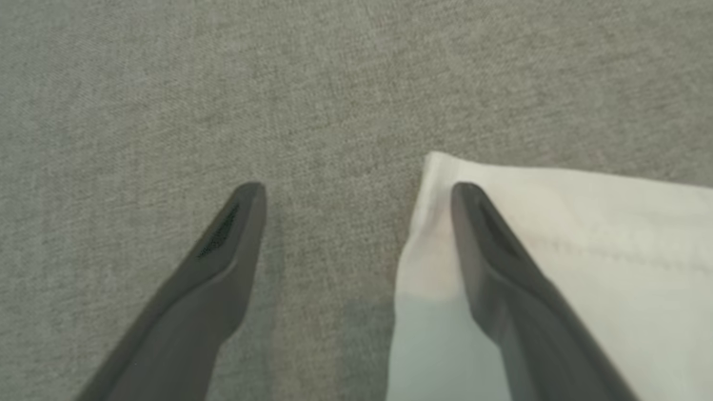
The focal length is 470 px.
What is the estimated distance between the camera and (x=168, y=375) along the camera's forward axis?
6.7 cm

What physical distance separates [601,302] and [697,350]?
0.77 inches

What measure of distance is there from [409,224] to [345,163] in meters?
0.02

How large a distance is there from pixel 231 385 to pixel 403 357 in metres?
0.04

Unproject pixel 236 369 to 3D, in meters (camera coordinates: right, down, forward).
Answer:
(-0.027, 0.038, 0.106)

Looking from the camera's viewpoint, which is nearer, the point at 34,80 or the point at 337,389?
the point at 337,389

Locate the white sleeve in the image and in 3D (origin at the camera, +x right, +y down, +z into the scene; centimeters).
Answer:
(687,301), at (6.8, 2.1, 9.6)

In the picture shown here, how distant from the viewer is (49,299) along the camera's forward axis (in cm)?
11.9

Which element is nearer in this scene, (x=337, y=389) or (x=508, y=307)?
(x=508, y=307)

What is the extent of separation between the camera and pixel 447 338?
0.10 m

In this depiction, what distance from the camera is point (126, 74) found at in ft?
0.46

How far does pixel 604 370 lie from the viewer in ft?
0.21

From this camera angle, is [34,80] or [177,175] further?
[34,80]

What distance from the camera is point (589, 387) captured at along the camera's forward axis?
6.3cm

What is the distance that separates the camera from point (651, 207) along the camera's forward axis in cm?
10.2

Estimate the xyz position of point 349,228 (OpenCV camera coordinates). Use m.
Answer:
(-0.002, 0.007, 0.112)

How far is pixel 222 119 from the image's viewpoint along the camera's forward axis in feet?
0.42
